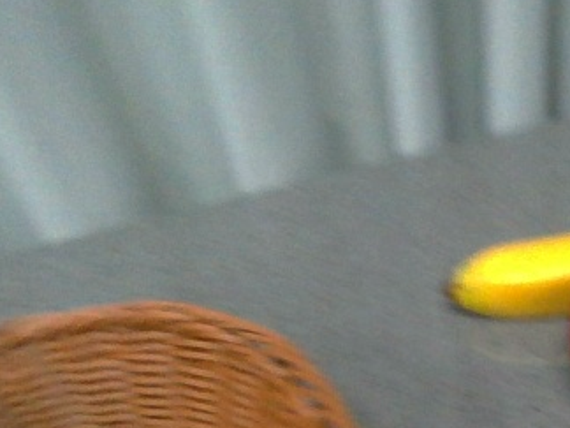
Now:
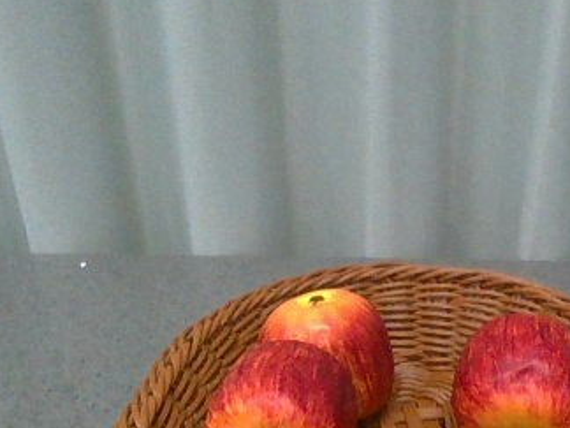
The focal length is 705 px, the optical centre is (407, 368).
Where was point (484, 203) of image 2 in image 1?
[180, 128]
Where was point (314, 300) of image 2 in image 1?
out of view
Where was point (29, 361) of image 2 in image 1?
out of view
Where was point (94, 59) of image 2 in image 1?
out of view
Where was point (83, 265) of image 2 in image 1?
out of view
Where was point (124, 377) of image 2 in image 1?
out of view
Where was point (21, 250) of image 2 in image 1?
out of view
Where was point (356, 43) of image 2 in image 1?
out of view
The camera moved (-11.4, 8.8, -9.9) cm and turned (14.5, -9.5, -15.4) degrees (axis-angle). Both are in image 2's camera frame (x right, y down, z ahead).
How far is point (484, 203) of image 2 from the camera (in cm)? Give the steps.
In image 1: (180, 128)
Lens distortion: small
Without the rotation = (180, 128) rotated by (-14.5, 9.5, 15.4) degrees = (354, 286)
Disparity in x = 354 - 484 = -130 px
Pixels from centre = 354 - 407 = -53 px
Depth = (focal length · move right - pixels from centre · move ahead) / disparity = (705 · (-11.4) - (-53) · (-9.9)) / (-130) = (-8037 - 524.7) / (-130) = -8561.7 / (-130) = 65.9 cm
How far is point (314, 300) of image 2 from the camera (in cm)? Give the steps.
In image 1: out of view, so can't triangulate
Estimated depth ≈ 36.1 cm
